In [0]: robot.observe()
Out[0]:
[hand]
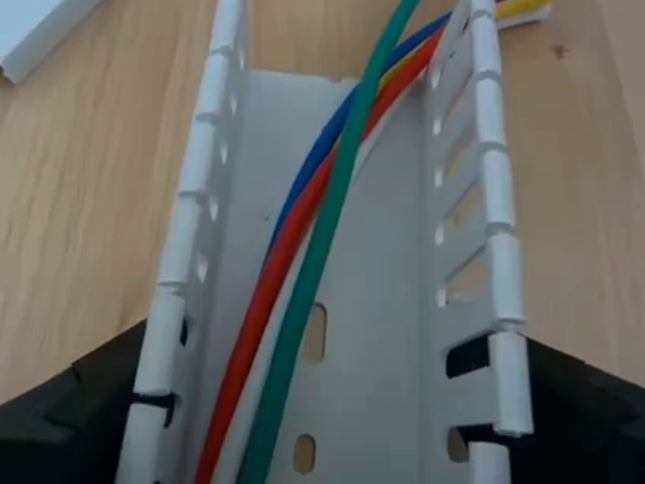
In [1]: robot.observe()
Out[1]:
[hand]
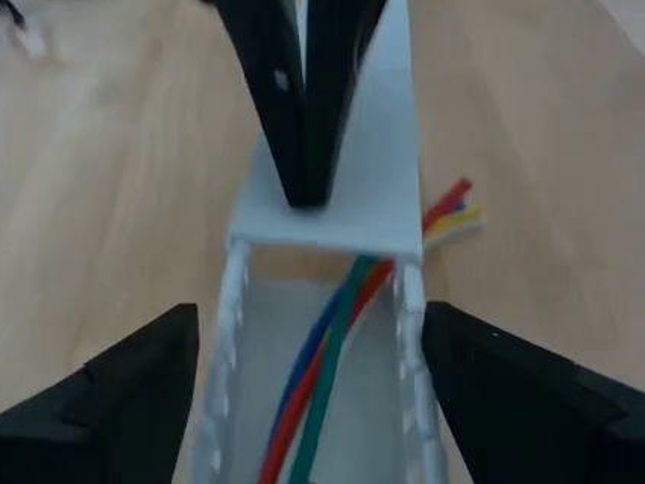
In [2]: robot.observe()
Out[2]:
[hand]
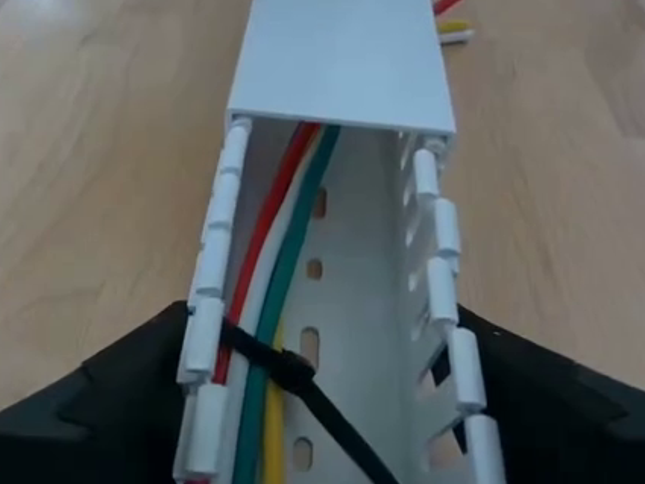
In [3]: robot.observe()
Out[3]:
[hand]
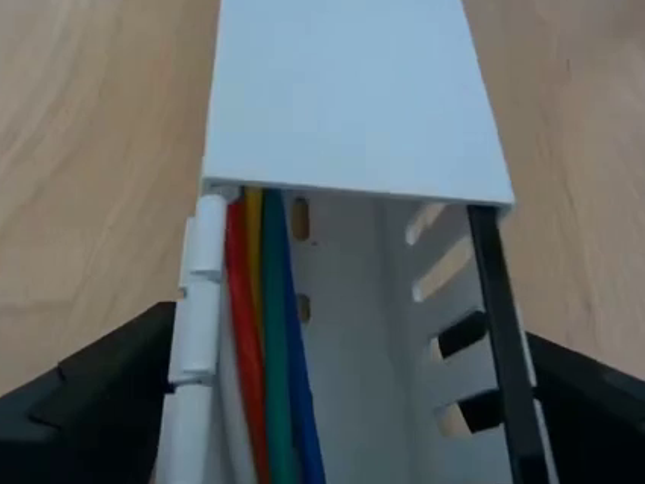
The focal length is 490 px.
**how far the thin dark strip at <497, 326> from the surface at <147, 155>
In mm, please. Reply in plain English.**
It comes to 95 mm.

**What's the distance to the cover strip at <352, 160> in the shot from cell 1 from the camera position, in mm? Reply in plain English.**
It's roughly 144 mm from the lens.

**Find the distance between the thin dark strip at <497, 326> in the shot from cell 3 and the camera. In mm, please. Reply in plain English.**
Close to 78 mm.

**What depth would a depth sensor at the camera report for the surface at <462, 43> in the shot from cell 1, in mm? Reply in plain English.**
I'd estimate 279 mm.

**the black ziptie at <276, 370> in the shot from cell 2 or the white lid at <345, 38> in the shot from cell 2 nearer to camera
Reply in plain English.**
Should be the black ziptie.

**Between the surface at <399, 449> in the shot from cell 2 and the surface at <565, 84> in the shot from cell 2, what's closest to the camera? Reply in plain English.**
The surface at <399, 449> in the shot from cell 2 is closest.

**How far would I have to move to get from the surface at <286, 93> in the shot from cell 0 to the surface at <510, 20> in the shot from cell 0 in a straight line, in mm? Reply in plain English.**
Around 73 mm.

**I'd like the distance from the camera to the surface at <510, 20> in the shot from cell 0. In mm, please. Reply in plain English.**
Its depth is about 153 mm.

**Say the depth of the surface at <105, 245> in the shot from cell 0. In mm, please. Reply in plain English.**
Maybe 115 mm.

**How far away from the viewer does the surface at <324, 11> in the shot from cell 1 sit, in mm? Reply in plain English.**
Approximately 114 mm.

